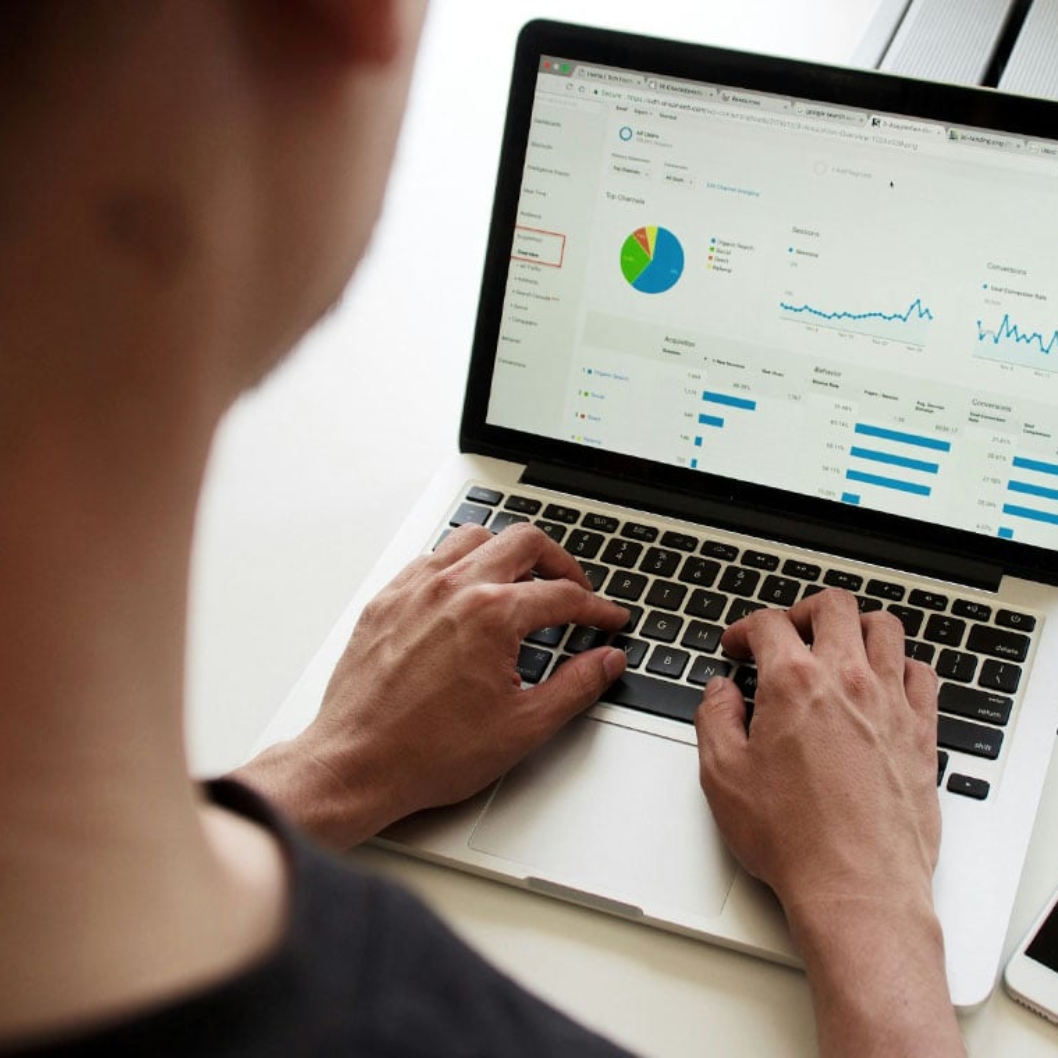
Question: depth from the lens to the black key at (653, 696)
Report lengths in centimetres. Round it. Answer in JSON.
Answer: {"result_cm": 81}

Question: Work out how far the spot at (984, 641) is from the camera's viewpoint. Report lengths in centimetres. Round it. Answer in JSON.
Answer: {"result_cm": 84}

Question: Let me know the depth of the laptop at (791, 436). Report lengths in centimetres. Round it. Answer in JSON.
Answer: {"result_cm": 87}

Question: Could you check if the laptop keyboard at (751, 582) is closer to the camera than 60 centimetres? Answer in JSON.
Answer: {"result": false}

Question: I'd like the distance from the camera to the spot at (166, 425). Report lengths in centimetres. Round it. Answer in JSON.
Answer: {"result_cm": 51}

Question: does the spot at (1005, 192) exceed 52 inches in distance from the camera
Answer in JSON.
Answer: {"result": false}

